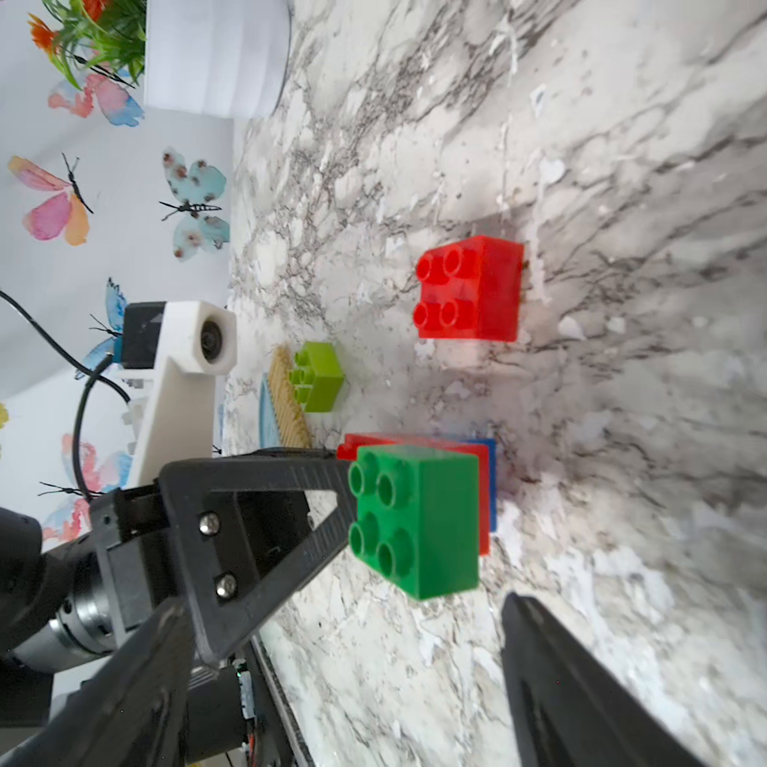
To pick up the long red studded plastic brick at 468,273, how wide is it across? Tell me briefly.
The real width of the long red studded plastic brick at 468,273 is roughly 3.5 cm.
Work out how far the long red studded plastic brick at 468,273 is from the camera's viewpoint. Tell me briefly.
The long red studded plastic brick at 468,273 lies at roughly 14.3 cm from the camera.
